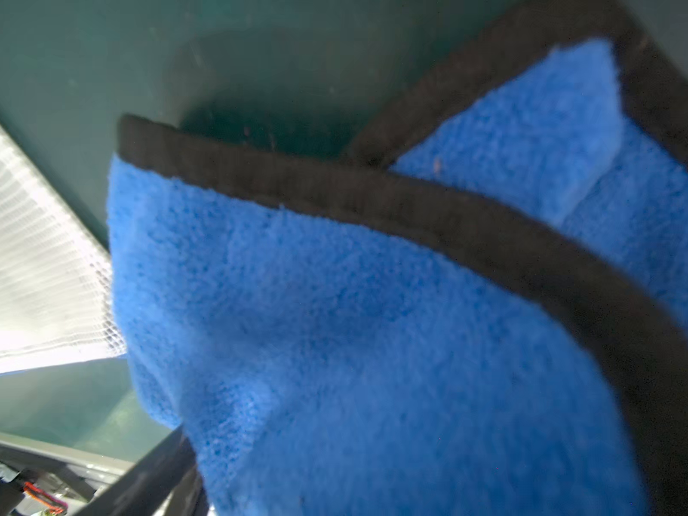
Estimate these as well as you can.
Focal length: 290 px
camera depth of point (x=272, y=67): 71 mm
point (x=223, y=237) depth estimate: 73 mm
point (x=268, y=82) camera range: 73 mm
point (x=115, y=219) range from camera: 81 mm
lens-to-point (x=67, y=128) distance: 96 mm
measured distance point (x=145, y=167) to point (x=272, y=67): 40 mm
